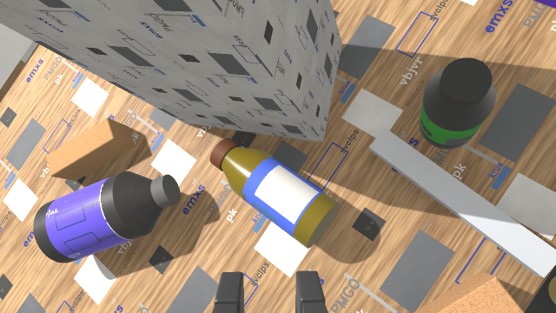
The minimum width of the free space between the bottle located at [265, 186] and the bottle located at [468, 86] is 9 cm.
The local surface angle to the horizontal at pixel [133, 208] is 45 deg.
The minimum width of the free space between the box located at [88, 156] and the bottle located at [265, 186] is 11 cm.
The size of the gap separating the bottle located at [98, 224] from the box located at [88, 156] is 3 cm.
